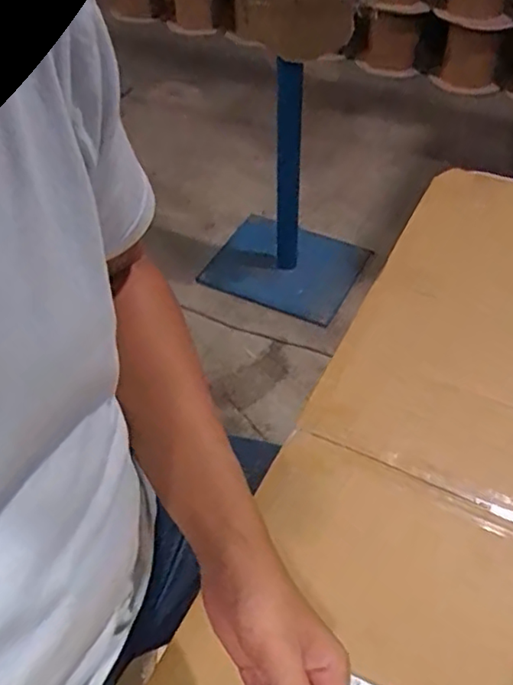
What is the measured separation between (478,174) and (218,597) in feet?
2.622

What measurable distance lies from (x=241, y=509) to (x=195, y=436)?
6.2 cm

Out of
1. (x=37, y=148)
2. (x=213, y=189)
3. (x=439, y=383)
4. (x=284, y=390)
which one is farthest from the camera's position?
(x=213, y=189)

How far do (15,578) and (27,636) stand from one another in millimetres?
37

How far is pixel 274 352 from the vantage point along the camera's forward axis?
5.451ft

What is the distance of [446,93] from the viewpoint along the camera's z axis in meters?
2.623

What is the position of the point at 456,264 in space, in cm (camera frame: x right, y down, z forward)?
(27.8, -10.9, 82.9)

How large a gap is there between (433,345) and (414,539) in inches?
9.74

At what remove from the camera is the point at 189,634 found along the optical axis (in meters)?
0.519

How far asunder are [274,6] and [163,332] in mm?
1016

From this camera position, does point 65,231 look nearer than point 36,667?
Yes

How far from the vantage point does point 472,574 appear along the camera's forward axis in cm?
55.6

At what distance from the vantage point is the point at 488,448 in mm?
636

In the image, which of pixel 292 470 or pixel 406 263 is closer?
pixel 292 470

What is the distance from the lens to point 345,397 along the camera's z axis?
674 mm

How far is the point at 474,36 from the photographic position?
2381 mm

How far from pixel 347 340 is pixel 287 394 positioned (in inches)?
35.24

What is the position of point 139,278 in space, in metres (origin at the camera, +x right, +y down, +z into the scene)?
(-0.091, -0.050, 0.471)

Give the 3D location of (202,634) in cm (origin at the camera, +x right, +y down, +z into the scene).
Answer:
(-4.5, 24.6, 51.7)

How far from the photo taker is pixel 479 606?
21.29 inches

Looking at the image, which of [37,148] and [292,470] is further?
[292,470]

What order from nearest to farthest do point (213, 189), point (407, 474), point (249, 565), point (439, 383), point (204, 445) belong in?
1. point (249, 565)
2. point (204, 445)
3. point (407, 474)
4. point (439, 383)
5. point (213, 189)

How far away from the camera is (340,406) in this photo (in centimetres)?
66.7
